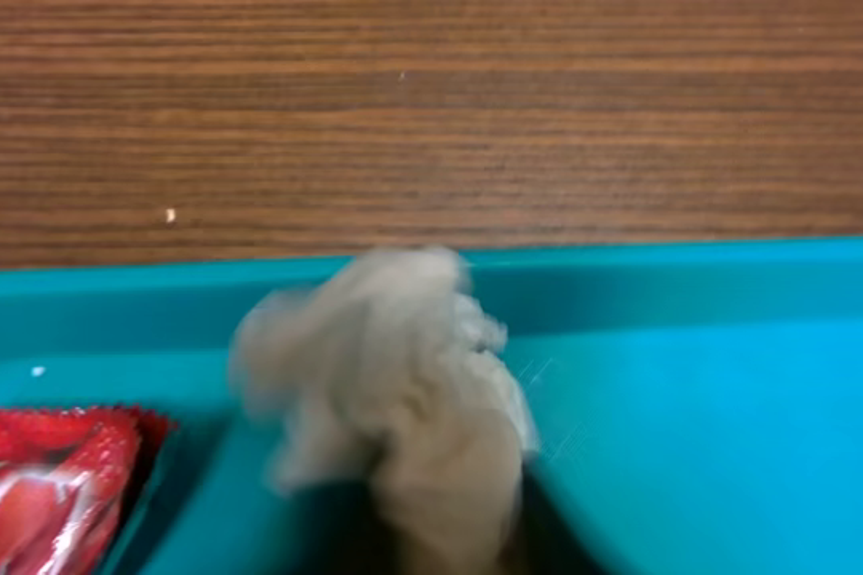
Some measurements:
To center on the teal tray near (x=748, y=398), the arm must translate right.
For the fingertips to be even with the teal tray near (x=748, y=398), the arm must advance 0.018 m.
